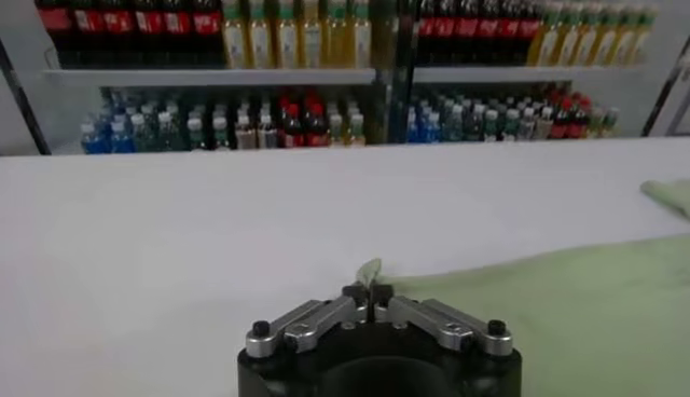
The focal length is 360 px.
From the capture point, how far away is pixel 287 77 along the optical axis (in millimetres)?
1013

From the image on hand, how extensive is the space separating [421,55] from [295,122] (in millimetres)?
438

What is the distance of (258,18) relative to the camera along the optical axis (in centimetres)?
95.8

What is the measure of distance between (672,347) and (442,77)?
1.028m

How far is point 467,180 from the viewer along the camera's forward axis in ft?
1.224

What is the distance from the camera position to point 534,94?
54.42 inches

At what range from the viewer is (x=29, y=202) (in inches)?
12.12

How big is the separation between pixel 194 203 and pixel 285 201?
8.0cm

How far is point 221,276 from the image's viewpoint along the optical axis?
24.7 cm

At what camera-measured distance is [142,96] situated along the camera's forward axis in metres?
1.179

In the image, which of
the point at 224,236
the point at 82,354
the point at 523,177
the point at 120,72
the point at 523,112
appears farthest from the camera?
the point at 523,112

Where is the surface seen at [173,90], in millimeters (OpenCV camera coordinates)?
(-584, -387, 1199)

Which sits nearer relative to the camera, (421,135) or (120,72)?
(120,72)

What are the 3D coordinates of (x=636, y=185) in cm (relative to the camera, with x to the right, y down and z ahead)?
(31.5, -2.1, 38.0)

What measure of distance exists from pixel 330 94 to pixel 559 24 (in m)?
0.768

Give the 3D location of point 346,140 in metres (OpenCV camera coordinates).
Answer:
(0.005, -0.211, 1.185)

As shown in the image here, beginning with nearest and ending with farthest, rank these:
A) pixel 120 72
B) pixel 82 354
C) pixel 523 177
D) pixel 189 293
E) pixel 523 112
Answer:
pixel 82 354, pixel 189 293, pixel 523 177, pixel 120 72, pixel 523 112

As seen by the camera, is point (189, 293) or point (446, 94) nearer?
point (189, 293)

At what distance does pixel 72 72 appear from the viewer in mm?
913

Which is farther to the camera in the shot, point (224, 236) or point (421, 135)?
point (421, 135)

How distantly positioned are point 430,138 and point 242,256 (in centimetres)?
104.5

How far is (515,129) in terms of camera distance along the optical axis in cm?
125.9

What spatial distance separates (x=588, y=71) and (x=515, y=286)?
1.263 metres
